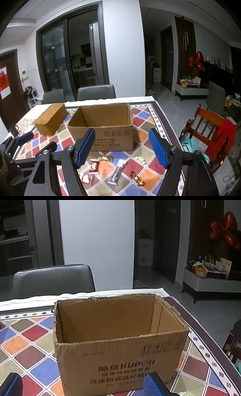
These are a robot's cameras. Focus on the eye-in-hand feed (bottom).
### Does pixel [23, 349] sit beyond the 20 cm mark from the camera? Reply YES or NO.
YES

### Less than 300 cm from the camera: is that where pixel [120, 234] is? Reply YES or NO.
YES

### ok so pixel [34, 243] and pixel [26, 315], which one is further away from the camera in this shot
Tell me briefly.
Pixel [34, 243], I'd say.

### depth of pixel [91, 359]
Give it in cm. Tell me briefly.
Somewhere near 27.0 cm.

### Depth to pixel [8, 216], please. Give it in cm. Tell me briefly.
Roughly 284.7 cm from the viewpoint.

